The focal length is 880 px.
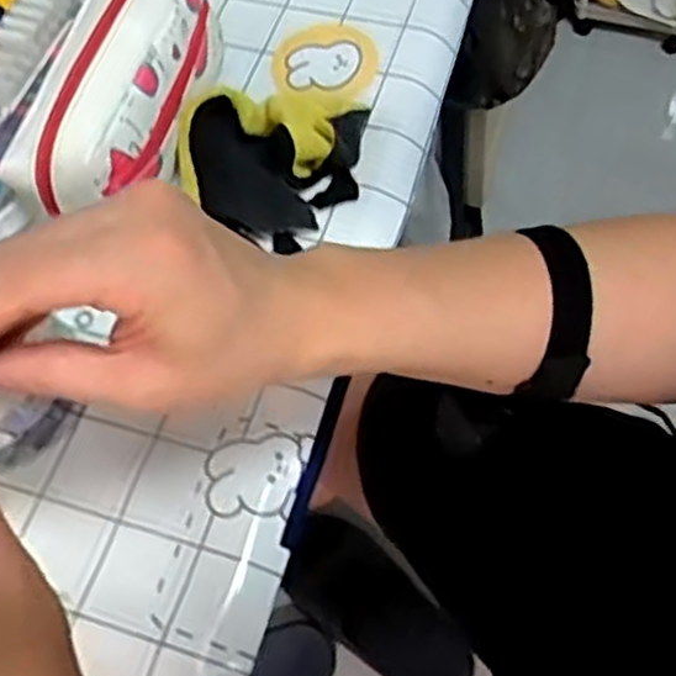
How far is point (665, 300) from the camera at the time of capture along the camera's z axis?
0.414 m

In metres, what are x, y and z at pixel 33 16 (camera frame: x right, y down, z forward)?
(-0.223, -0.236, 0.626)

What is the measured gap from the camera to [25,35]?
0.621 m

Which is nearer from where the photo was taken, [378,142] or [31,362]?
[31,362]

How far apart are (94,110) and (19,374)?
243 millimetres

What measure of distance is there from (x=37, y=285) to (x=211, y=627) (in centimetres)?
25.3

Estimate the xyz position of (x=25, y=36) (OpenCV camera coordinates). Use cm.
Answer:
(-22.6, -21.9, 62.1)

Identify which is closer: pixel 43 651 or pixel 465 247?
pixel 43 651

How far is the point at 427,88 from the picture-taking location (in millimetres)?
631

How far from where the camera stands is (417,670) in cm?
112.5

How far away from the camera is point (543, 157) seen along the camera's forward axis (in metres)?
1.867

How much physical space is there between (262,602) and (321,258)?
8.22 inches

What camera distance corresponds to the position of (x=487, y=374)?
0.406m

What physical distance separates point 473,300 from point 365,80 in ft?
0.968

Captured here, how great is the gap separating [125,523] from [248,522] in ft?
0.221

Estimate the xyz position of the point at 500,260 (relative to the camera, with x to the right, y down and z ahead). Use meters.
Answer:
(0.075, -0.036, 0.399)

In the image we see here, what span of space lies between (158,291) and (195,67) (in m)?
0.331

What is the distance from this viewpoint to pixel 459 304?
1.262ft

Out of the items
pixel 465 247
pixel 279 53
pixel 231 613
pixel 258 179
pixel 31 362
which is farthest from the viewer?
pixel 279 53

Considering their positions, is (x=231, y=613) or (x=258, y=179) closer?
(x=231, y=613)

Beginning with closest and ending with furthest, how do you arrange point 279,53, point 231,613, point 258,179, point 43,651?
1. point 43,651
2. point 231,613
3. point 258,179
4. point 279,53

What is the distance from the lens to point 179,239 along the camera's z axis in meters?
0.316

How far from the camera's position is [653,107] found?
1781 millimetres
